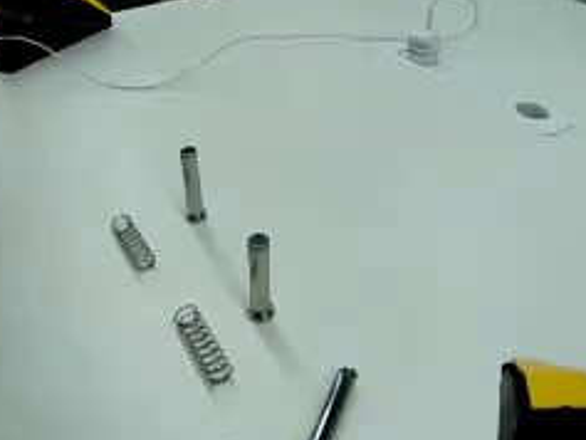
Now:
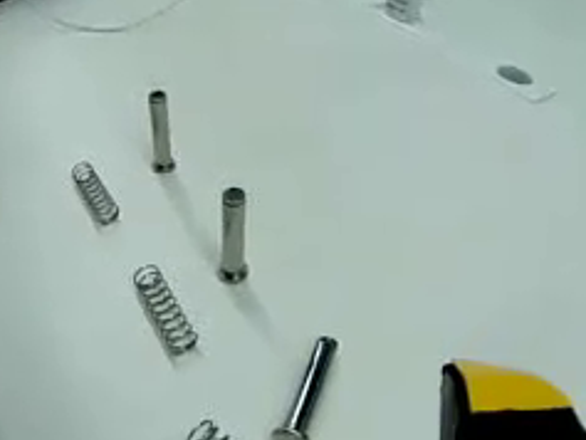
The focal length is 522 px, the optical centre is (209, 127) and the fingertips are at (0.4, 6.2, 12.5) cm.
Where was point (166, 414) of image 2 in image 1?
out of view
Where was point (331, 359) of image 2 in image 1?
[350, 387]
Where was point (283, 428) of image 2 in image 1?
out of view
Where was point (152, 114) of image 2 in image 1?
[183, 168]
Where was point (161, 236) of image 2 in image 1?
[196, 279]
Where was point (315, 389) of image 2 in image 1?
[334, 415]
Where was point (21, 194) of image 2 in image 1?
[64, 243]
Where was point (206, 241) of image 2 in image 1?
[235, 283]
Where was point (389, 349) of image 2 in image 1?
[408, 376]
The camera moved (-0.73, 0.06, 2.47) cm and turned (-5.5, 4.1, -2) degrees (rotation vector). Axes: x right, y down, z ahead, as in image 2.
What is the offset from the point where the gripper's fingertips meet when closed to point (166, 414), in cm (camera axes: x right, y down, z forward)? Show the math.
Match in image 1: out of view, so can't triangulate
Depth ~ 20.9 cm
Right of the camera ~ -1.9 cm
Down from the camera ~ 12.9 cm
Offset = (right, down, depth) - fingertips = (-1.9, 12.9, 20.9) - (0.4, 6.2, 12.5) = (-2.3, 6.7, 8.4) cm
Is that point where the fingertips would close? no
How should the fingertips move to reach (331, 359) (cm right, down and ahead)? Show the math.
Match in image 1: (350, 387)
Lens distortion: too large to triangulate
Depth ~ 22.6 cm
Right of the camera ~ 5.8 cm
Down from the camera ~ 11.0 cm
Offset = (right, down, depth) - fingertips = (5.8, 11.0, 22.6) - (0.4, 6.2, 12.5) = (5.4, 4.8, 10.1) cm
Is that point where the fingertips would close? no
